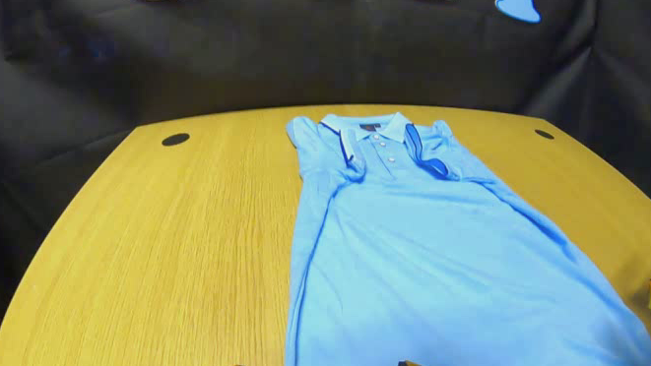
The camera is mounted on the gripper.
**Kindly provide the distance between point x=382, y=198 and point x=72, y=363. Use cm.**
37.1 cm

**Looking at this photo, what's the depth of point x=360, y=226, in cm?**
31.0 cm

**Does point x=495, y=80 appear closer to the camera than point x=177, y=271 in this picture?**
Nope

